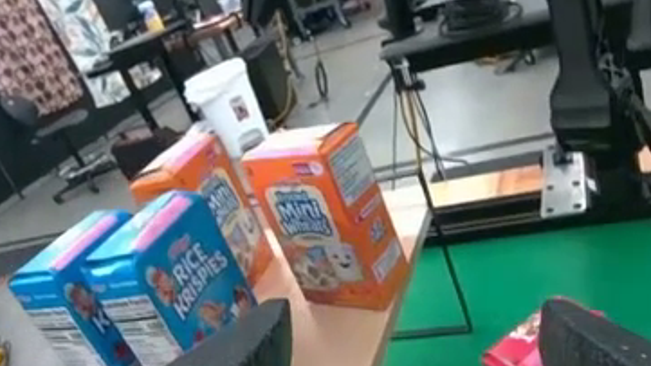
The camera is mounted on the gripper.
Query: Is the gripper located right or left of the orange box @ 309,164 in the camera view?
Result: right
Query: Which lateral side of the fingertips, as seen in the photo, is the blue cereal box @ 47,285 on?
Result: left
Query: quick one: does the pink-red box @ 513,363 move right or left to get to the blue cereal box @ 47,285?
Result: left
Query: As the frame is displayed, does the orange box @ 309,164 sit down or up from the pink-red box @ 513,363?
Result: up
